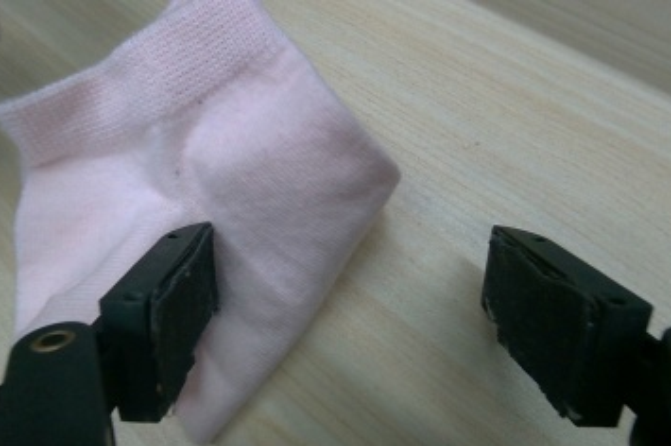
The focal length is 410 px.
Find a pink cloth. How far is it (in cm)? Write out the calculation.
Pixel: (201, 131)
Edge pixels: (24, 97), (328, 288)
Apparent size = √((328 − 24)² + (288 − 97)²) = 359 px
Real size ≈ 9.0 cm
Distance from the camera = focal length × real size ÷ apparent size = 410 × 9.0 ÷ 359 = 10.3 cm
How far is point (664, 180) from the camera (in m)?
0.112
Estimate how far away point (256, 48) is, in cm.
9.7
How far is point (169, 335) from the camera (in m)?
0.067
